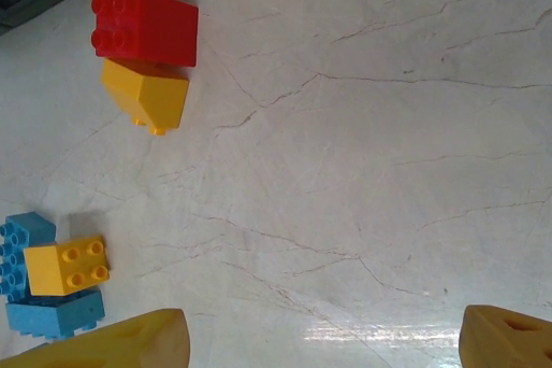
### In the image, going from the small blue brick at (49,317) to the red lego at (143,25), is the direction up or down?
up

### Quick one: in the image, is the red lego at (143,25) right of the small blue brick at (49,317) or left of it?
right

### Can you confirm whether the yellow lego at (61,269) is narrower than 6 cm? True or false?
true

